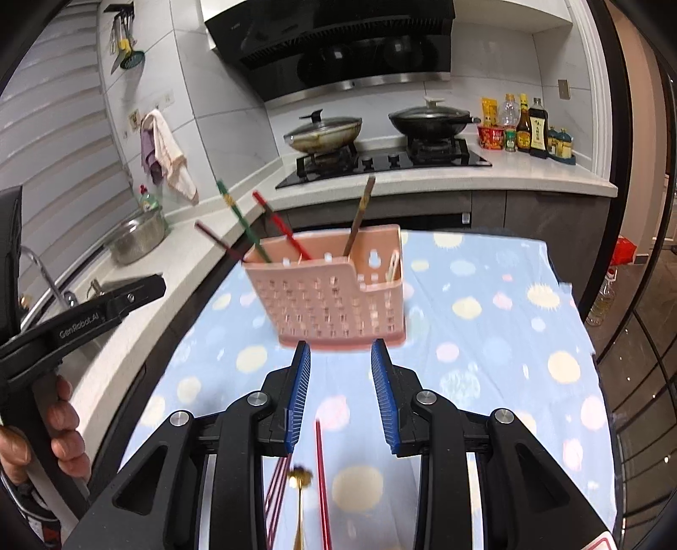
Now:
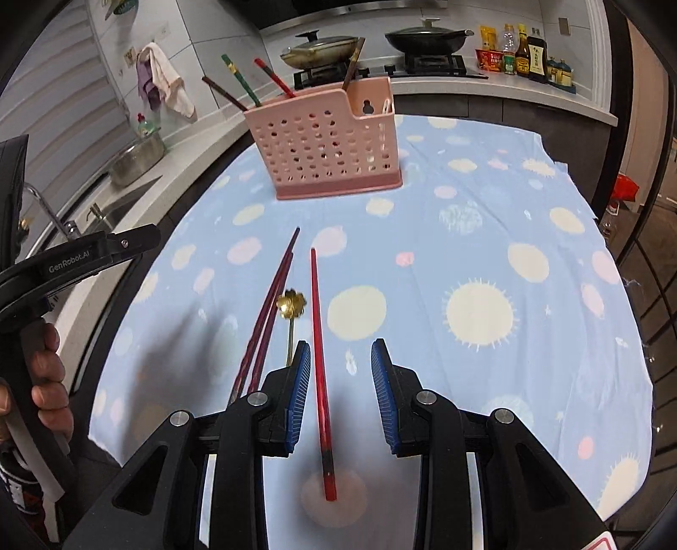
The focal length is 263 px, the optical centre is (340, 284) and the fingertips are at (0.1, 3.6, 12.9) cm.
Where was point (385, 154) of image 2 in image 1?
[390, 317]
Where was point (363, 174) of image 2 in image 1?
[366, 335]
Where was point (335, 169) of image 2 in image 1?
[339, 329]
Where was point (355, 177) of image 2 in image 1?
[358, 337]
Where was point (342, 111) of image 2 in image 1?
[348, 281]
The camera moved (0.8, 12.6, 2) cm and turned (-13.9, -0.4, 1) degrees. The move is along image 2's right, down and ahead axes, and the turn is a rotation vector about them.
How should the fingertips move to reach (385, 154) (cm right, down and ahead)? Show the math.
Same point in image 1: (390, 317)
Lens distortion: too large to triangulate
Depth by eye ≈ 30.0 cm
Right of the camera ≈ 5.7 cm
Down from the camera ≈ -16.4 cm
Offset = (right, down, depth) - fingertips = (5.7, -16.4, 30.0) - (0.1, 3.6, 12.9) = (5.6, -20.0, 17.1) cm
If I closed now, would that point be between the fingertips? no
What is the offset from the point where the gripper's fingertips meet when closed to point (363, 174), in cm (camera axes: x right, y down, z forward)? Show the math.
Same point in image 1: (366, 335)
Lens distortion: too large to triangulate
Depth by eye ≈ 32.1 cm
Right of the camera ≈ 3.0 cm
Down from the camera ≈ -14.4 cm
Offset = (right, down, depth) - fingertips = (3.0, -14.4, 32.1) - (0.1, 3.6, 12.9) = (2.9, -18.0, 19.2) cm
If I closed now, would that point be between the fingertips? no
